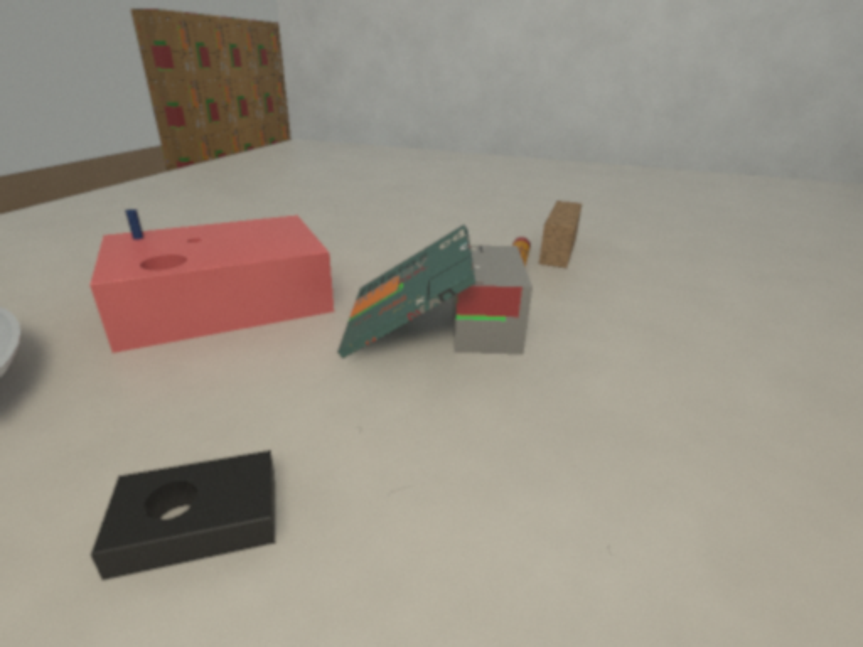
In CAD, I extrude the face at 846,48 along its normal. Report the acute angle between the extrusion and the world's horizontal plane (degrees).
0
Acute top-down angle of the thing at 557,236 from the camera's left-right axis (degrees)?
70
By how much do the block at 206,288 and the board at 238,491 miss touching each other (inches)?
5.4
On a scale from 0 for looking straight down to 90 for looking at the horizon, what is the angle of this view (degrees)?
61
